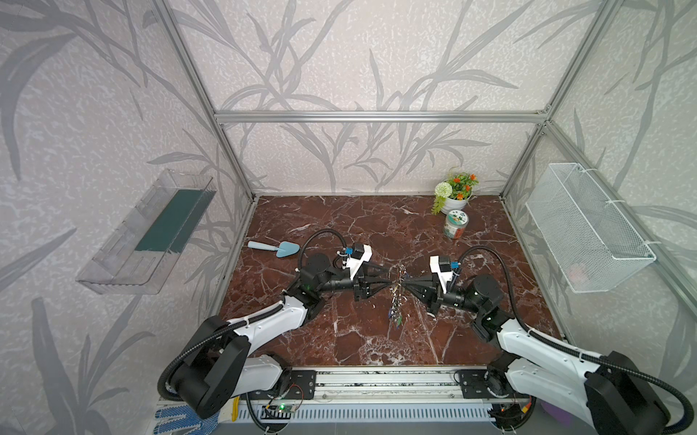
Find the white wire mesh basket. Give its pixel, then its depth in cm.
(587, 252), 79.6 cm
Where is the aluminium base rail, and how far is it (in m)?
(448, 396), 0.740 m
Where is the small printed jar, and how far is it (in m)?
(456, 221), 1.036 m
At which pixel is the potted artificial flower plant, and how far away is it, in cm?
(454, 193), 106.6 cm
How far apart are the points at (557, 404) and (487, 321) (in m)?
0.188
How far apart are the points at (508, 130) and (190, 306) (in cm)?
129.8
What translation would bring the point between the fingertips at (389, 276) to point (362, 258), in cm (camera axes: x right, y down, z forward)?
-7.1, -5.7, -6.3
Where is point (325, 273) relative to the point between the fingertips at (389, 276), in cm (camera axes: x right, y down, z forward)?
-15.8, -2.6, -8.9
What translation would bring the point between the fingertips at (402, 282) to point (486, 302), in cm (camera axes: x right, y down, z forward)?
17.5, 1.9, -10.6
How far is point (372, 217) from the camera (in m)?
1.161
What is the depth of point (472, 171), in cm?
120.2
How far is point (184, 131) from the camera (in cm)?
84.6
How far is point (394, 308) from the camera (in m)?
0.742
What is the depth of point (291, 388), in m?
0.739
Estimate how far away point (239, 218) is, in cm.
121.1
